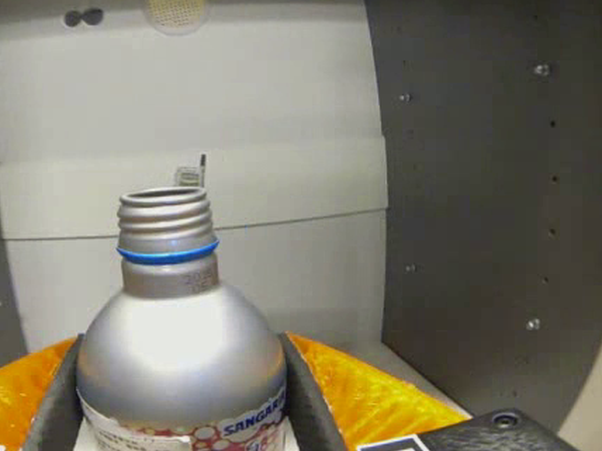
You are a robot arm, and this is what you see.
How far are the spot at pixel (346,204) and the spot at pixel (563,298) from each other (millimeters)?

approx 217 mm

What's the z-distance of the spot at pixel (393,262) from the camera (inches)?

Depth: 14.9 in.

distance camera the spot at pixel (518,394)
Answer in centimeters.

Looks like 22.0 cm.

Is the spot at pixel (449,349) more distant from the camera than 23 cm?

yes

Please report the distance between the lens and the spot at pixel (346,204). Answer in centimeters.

I'd estimate 37.8 cm.

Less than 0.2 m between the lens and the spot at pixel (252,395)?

yes

